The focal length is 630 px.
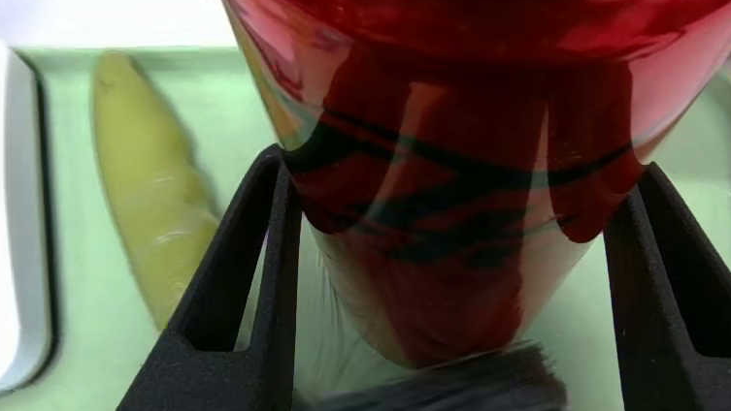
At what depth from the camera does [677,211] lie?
0.365 feet

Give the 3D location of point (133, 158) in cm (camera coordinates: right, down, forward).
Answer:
(-7.2, -1.5, 20.0)

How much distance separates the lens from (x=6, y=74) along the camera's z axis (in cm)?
23.3

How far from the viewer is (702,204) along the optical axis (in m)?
0.19

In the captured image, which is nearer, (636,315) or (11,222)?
(636,315)

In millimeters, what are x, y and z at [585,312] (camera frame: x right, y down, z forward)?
(66, 32, 186)

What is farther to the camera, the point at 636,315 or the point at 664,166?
the point at 664,166

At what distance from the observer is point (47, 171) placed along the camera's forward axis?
25.1 cm

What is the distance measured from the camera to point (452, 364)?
148mm

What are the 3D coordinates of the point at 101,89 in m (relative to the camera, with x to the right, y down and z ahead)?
(-0.090, -0.040, 0.218)

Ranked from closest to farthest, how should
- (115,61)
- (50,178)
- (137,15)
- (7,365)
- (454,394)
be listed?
1. (454,394)
2. (7,365)
3. (115,61)
4. (50,178)
5. (137,15)

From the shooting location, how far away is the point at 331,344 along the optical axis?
192 mm

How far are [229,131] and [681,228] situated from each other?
17.7cm

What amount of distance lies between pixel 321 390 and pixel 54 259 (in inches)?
4.52

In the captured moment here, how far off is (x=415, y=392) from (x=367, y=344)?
3.9 centimetres

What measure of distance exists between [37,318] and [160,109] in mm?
79

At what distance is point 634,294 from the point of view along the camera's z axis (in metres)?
0.11

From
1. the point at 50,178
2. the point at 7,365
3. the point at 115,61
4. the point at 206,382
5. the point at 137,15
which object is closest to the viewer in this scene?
the point at 206,382

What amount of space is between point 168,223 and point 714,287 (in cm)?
14.5

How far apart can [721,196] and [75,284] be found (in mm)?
219

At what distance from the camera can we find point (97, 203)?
24.2 cm

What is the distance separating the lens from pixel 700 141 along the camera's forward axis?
20.2cm

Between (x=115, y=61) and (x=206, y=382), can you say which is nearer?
(x=206, y=382)
